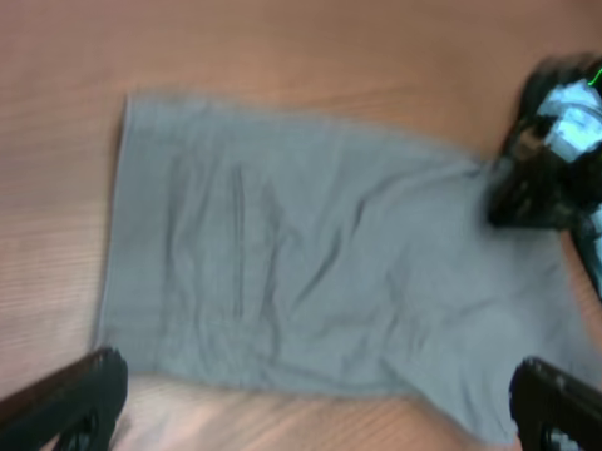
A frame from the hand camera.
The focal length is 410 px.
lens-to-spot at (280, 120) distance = 41.0 cm
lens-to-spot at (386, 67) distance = 50.8 cm
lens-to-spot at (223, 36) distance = 41.8 cm
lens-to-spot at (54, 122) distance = 32.2 cm
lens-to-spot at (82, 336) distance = 28.1 cm
